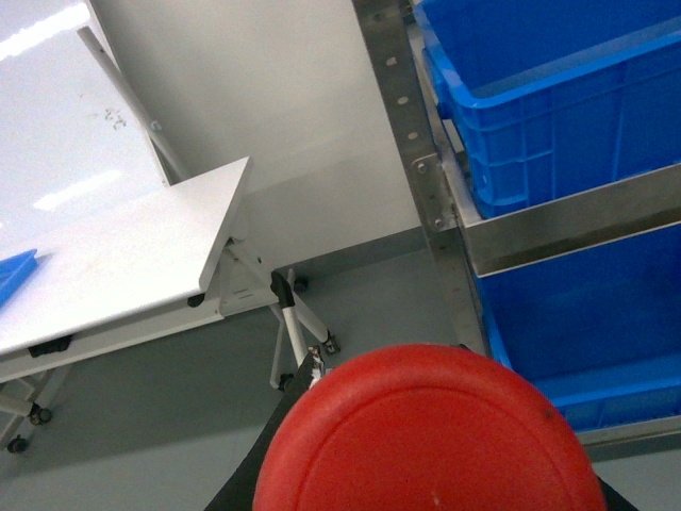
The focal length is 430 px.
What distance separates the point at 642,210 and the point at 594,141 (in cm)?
12.5

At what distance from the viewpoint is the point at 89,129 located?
112.3cm

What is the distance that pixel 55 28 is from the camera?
1.050 meters

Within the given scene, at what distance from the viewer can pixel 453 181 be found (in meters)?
0.560

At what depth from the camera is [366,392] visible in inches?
2.89

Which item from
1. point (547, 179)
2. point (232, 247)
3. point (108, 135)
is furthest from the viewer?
point (108, 135)

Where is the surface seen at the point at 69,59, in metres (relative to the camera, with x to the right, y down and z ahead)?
(-0.702, -0.525, 1.073)

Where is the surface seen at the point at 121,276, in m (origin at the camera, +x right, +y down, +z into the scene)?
(-0.442, 0.019, 0.832)

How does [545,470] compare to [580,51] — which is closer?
[545,470]

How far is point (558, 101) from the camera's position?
400 mm

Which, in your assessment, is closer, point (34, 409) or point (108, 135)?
point (108, 135)

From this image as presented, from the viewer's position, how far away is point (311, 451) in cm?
7.1

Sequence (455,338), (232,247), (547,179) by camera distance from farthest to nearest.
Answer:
(455,338) > (232,247) > (547,179)

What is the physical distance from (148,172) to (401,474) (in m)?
1.230

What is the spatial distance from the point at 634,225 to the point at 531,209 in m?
0.142

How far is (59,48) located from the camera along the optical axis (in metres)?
1.066

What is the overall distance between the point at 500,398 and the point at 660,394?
82.2 centimetres

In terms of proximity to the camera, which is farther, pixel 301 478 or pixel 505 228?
pixel 505 228

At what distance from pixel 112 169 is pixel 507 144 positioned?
1.079 metres

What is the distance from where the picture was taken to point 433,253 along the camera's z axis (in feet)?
2.250

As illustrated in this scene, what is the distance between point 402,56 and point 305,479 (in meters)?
0.526

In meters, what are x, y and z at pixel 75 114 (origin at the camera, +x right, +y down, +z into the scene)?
(-0.716, -0.400, 1.116)

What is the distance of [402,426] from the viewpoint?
0.232 feet
